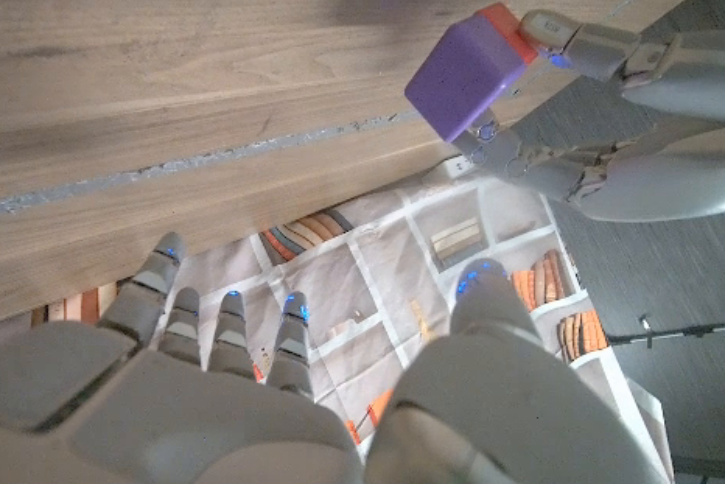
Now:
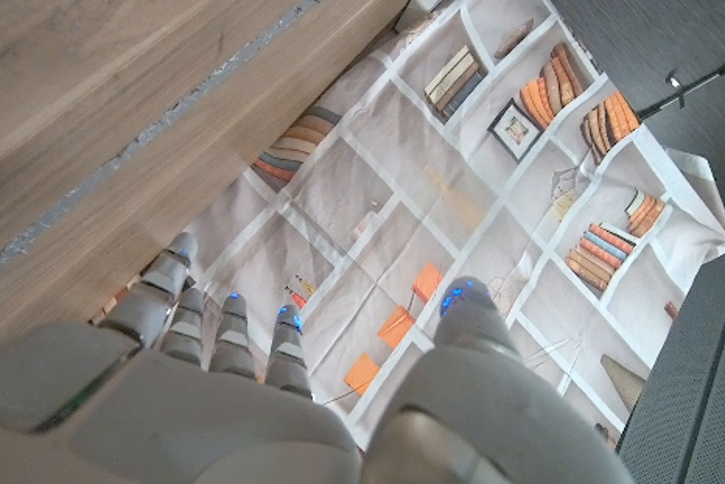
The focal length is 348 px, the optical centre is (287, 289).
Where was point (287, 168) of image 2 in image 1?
[290, 249]
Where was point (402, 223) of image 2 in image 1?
[377, 341]
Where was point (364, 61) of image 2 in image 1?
[387, 193]
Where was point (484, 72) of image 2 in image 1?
[485, 245]
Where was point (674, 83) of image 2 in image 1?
[645, 325]
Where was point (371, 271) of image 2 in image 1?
[333, 374]
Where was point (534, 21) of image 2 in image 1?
[536, 223]
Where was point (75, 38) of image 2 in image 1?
[141, 66]
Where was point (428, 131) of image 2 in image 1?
[424, 273]
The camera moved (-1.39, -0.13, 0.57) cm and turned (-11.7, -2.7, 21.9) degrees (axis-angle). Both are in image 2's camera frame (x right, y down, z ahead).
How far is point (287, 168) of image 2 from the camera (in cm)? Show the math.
Match in image 1: (290, 249)
Lens distortion: small, but non-square pixels can throw off triangulation
Depth ≈ 58.7 cm
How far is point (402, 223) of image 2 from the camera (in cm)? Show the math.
Match in image 1: (377, 341)
Lens distortion: small
Without the rotation = (377, 341) rotated by (11.7, 2.7, -21.9) degrees = (394, 230)
Parallax in x = 394 − 402 = -8 px, too small to triangulate
Depth ≈ 60.5 cm
